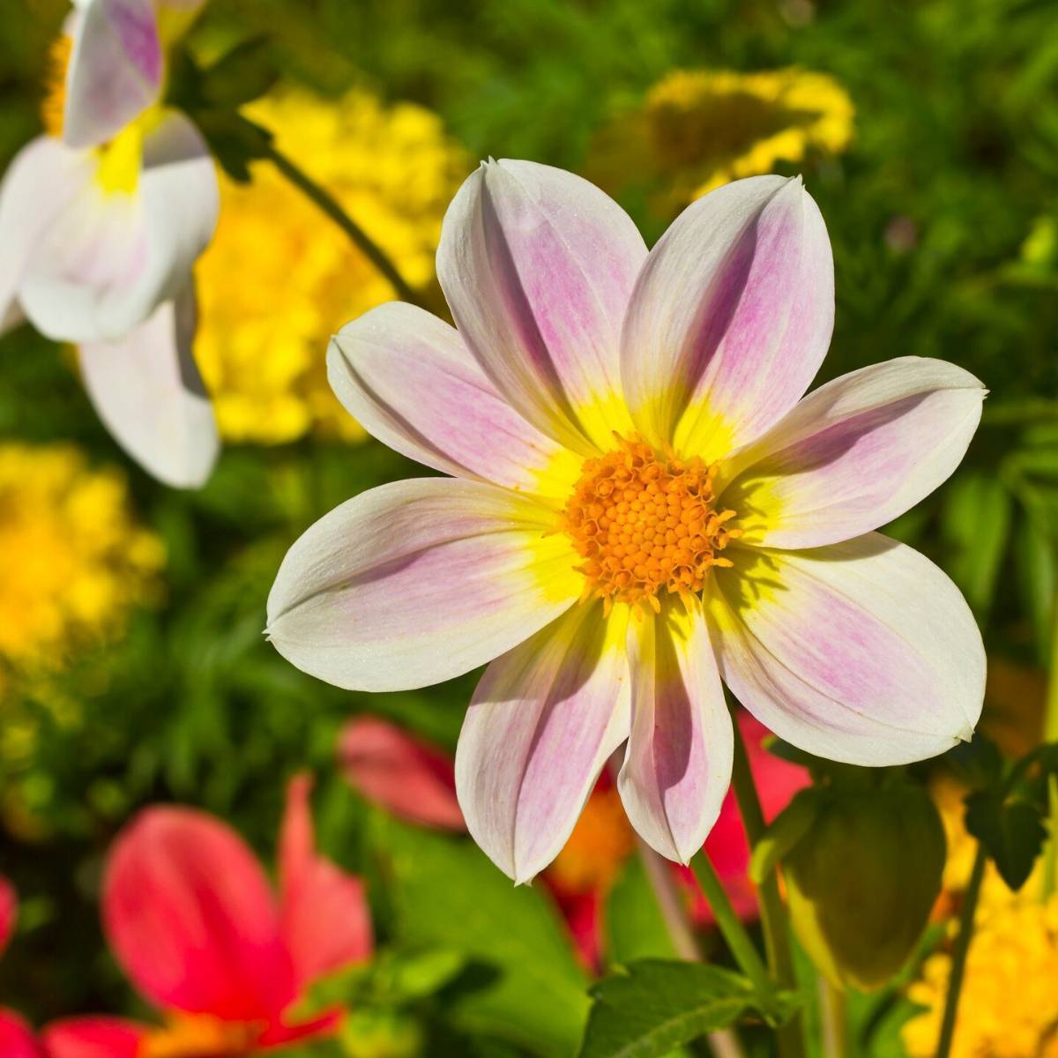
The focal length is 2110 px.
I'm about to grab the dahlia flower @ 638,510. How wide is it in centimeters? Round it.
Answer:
7 cm
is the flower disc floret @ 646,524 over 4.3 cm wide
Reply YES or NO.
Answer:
NO
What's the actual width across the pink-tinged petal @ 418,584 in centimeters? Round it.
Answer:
2 cm
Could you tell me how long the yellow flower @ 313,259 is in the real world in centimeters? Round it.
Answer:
6 cm
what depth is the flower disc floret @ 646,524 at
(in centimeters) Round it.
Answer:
23 cm
